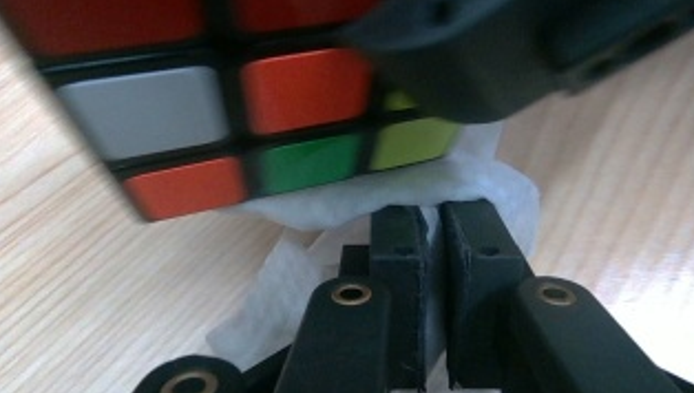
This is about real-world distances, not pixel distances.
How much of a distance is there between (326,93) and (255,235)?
0.080 meters

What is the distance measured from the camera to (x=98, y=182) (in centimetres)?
13.9

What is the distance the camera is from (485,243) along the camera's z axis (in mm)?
80

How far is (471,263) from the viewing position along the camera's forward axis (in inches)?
3.02

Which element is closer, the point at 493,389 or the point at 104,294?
the point at 493,389

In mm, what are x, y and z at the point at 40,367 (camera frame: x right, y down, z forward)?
(-71, 40, 115)

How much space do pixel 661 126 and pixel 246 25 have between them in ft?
0.462

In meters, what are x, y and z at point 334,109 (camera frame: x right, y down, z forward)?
(-0.001, -0.011, 0.061)

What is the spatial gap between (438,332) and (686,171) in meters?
0.095

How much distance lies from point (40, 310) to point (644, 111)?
6.91 inches

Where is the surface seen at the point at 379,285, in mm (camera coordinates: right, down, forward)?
(5, 14, 76)

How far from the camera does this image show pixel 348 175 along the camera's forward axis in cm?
7.6

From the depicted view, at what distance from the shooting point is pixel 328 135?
63mm

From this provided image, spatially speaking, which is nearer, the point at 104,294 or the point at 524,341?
the point at 524,341

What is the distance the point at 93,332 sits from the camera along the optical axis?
4.65 inches

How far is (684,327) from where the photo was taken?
11.0 centimetres

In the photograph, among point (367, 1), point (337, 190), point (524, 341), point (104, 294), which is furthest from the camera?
point (104, 294)

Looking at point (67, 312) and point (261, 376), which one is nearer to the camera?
point (261, 376)

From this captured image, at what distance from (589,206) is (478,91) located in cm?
9.4

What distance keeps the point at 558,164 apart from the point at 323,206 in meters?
0.073

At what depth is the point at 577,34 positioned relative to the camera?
0.138 ft

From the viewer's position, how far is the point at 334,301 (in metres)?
0.074

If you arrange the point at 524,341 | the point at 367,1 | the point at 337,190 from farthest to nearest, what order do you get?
the point at 337,190
the point at 524,341
the point at 367,1
